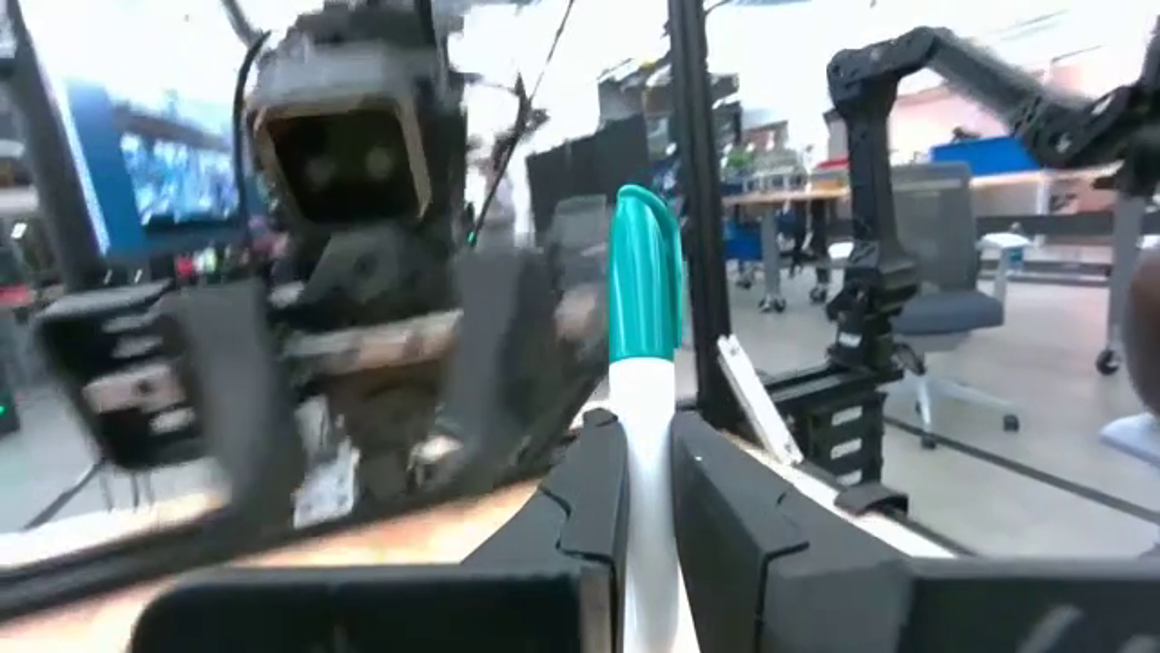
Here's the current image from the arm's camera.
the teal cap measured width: 1.5 centimeters
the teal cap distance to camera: 11.3 centimeters
